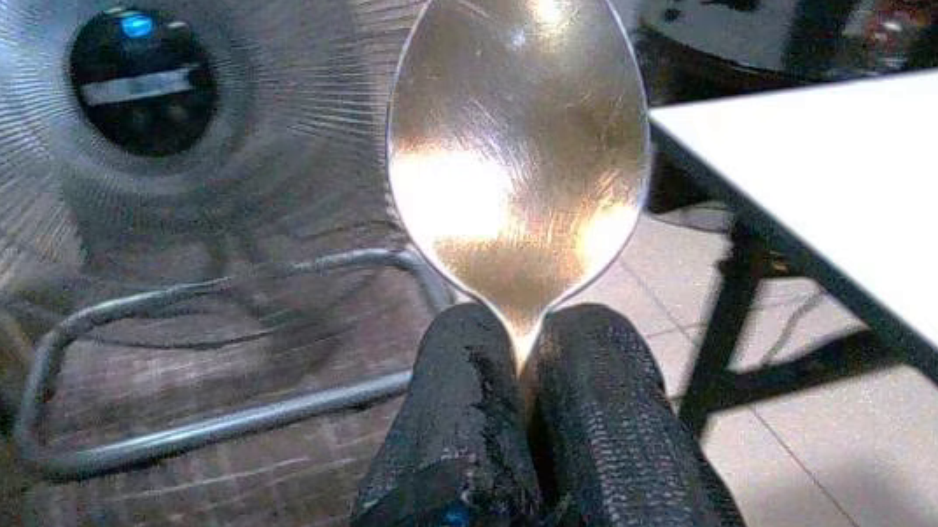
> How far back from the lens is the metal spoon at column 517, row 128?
It's 4.4 inches away.
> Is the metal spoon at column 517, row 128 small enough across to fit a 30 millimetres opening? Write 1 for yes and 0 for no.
0
